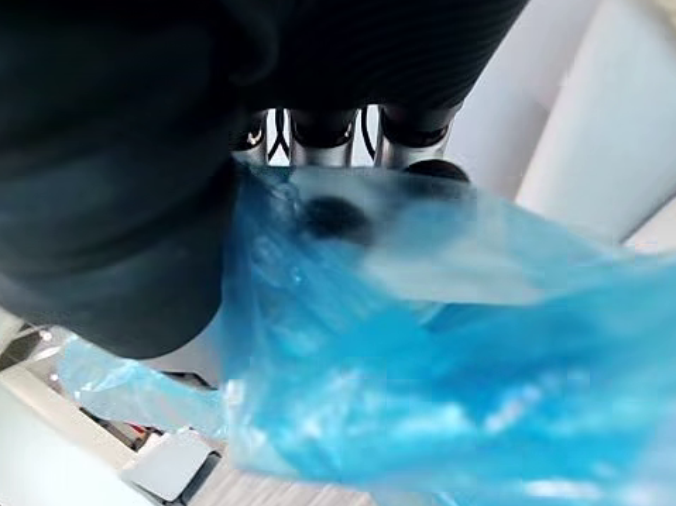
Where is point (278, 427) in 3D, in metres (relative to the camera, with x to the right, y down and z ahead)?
(-0.010, 0.030, 0.072)

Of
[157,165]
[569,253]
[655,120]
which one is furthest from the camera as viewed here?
[655,120]

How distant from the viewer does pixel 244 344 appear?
0.08 metres

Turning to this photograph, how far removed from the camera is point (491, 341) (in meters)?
0.08

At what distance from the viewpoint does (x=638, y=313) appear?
96mm

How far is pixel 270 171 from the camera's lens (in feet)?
0.34

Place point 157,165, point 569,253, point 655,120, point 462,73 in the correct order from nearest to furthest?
point 157,165, point 462,73, point 569,253, point 655,120

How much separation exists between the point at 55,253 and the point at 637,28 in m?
0.86

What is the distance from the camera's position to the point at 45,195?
0.04 m

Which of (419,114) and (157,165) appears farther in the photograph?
(419,114)

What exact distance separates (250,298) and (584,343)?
57mm

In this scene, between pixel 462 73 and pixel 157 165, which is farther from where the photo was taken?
pixel 462 73

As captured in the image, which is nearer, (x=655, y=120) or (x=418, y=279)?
(x=418, y=279)

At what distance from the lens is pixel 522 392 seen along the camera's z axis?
0.07 meters

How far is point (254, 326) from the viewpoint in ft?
0.27

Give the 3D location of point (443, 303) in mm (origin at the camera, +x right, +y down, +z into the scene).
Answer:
(20, 10, 83)

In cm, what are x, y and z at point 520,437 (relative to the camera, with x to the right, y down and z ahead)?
(2.6, 2.7, 6.5)

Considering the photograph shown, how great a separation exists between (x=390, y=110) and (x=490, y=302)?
5.0 cm

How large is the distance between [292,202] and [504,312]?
51mm

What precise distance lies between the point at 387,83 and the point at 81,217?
0.05m

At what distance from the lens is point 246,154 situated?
0.11 meters

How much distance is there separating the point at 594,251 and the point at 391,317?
6.0cm

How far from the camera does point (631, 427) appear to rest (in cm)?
6.0
